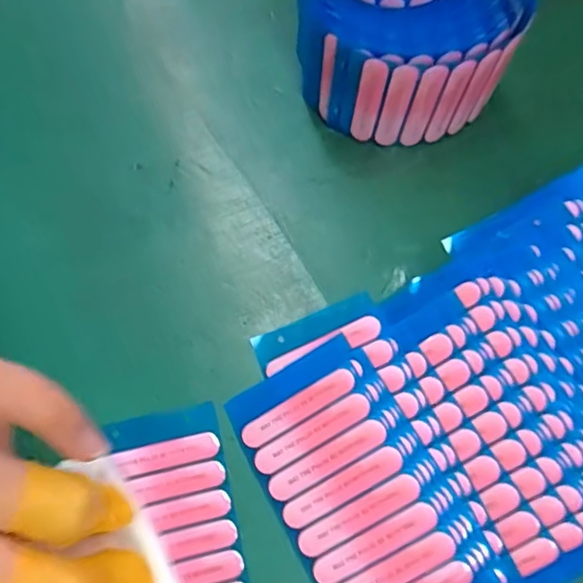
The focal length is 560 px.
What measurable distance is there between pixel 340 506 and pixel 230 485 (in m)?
0.045

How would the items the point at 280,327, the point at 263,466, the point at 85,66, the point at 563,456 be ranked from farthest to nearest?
the point at 85,66 > the point at 280,327 > the point at 263,466 > the point at 563,456

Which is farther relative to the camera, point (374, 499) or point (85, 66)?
point (85, 66)

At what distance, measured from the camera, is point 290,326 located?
9.59 inches

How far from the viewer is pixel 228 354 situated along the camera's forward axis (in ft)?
0.784

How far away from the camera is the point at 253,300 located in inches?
9.77

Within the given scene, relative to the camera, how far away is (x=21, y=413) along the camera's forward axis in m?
0.150

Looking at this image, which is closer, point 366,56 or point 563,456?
point 563,456

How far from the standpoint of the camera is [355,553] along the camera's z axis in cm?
20.2

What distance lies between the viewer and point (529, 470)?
0.653 ft

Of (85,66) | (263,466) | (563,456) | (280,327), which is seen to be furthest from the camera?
(85,66)

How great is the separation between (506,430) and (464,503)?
1.23 inches

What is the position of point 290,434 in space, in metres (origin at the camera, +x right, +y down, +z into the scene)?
(0.000, 0.057, 0.218)

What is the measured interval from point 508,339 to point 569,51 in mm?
185

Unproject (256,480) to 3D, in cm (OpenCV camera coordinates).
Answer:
(-1.4, 7.6, 21.8)

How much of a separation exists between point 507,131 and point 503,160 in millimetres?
18

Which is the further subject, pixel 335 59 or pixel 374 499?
pixel 335 59

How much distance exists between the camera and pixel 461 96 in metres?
0.245

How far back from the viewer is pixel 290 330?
24.3cm

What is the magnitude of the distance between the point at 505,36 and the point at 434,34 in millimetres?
29

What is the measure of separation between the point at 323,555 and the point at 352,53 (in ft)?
0.641

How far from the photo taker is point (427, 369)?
21.7 cm

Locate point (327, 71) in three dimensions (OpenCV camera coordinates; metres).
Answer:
(0.015, -0.092, 0.245)
